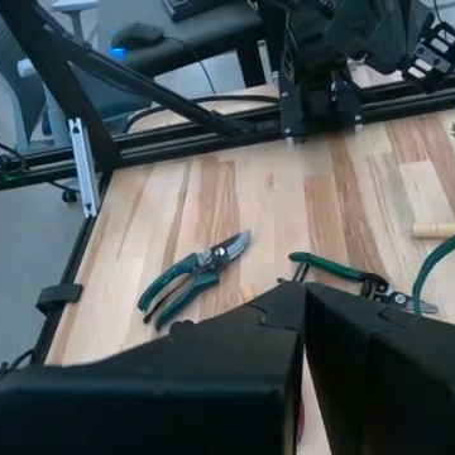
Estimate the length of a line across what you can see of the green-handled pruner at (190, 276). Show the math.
Real span ~ 16.1 cm
Endpoints: (145, 314), (248, 230)
Span in the image = sqrt((248 - 145)**2 + (314 - 230)**2) = 133 px
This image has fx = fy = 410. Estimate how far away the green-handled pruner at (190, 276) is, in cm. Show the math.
Depth = focal length * real span / span in the image = 410 * 16.1 / 133 = 49.6 cm
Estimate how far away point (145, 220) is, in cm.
60.3
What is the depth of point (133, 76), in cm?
58.5
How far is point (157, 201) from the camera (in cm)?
62.6
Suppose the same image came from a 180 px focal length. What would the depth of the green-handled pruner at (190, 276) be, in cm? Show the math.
Depth = focal length * real span / span in the image = 180 * 16.1 / 133 = 21.8 cm
